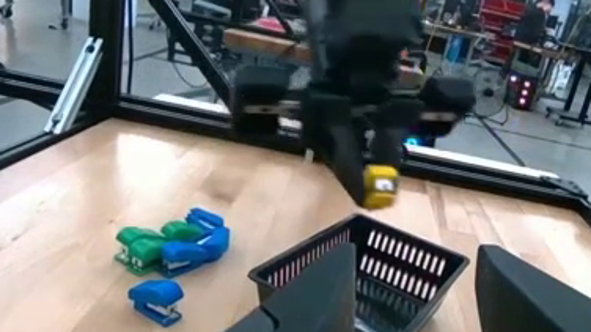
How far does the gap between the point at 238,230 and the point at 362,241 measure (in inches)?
5.18

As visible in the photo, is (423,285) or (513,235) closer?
(423,285)

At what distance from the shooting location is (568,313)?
0.223 feet

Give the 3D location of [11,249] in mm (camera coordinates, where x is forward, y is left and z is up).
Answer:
(433, 218, -66)

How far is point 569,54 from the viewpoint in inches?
171.86

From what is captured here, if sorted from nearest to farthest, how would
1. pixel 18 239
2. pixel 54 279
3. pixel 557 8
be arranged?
pixel 54 279 → pixel 18 239 → pixel 557 8

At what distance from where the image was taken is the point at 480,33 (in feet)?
14.63

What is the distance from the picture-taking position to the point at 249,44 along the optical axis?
6.142ft

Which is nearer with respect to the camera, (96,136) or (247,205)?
(247,205)

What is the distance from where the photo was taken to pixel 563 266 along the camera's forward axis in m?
0.54

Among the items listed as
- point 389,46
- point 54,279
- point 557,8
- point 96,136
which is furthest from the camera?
point 557,8

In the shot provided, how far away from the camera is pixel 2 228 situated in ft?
1.50

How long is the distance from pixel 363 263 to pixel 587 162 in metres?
3.71

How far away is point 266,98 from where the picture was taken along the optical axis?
365mm

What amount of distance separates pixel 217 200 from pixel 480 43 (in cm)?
441.5

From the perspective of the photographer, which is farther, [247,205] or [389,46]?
[247,205]

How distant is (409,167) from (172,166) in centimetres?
33.5

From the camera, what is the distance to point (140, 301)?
1.232ft

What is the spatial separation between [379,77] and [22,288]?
11.59 inches

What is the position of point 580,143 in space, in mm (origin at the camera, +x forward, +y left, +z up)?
(3981, -2396, 191)

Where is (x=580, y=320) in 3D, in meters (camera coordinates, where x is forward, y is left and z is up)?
(0.065, -0.040, -0.022)

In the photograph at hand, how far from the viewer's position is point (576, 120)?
14.497 ft

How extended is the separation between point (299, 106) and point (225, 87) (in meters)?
0.40
